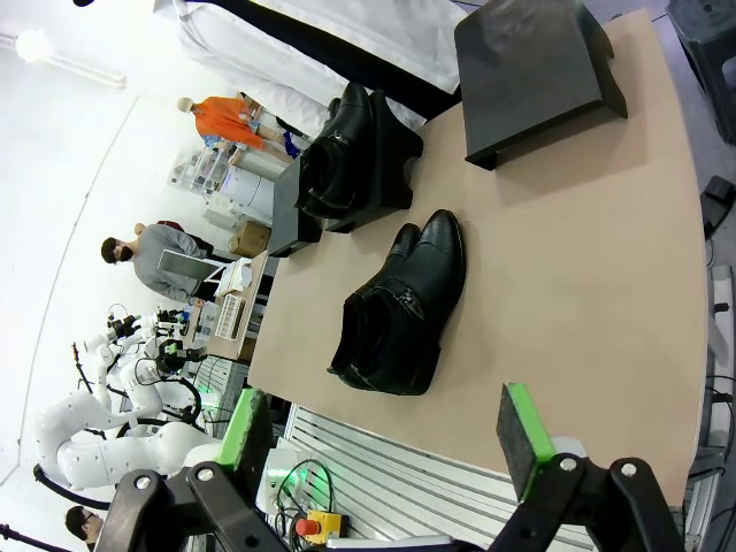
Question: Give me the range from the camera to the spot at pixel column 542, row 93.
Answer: Estimated at 426 millimeters.

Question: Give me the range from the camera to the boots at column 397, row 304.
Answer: Estimated at 531 millimeters.

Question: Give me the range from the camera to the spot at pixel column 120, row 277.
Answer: Estimated at 4429 millimeters.

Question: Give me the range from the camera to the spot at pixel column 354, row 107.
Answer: Estimated at 760 millimeters.

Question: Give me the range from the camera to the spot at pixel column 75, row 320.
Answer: Estimated at 3997 millimeters.

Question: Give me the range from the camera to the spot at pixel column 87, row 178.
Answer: Estimated at 4313 millimeters.

